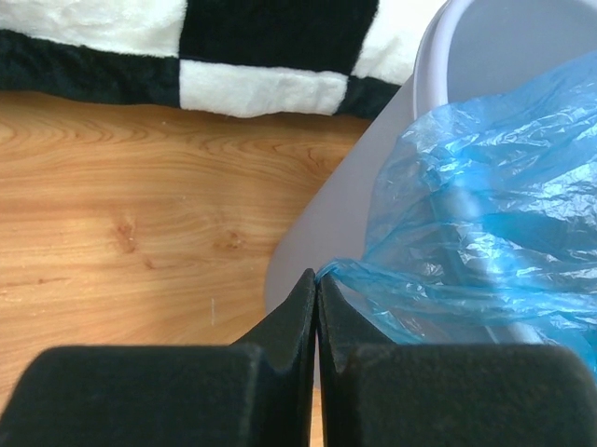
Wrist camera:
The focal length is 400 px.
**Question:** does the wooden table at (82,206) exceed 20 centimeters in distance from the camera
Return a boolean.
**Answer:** True

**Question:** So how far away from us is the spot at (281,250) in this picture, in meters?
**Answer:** 0.363 meters.

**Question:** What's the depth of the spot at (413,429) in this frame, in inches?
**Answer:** 1.2 inches.

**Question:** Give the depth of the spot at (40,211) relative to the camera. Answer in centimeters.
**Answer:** 32.7 centimeters.

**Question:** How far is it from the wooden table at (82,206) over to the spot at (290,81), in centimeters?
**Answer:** 20.2 centimeters.

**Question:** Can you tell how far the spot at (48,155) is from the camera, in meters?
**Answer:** 0.344 meters.

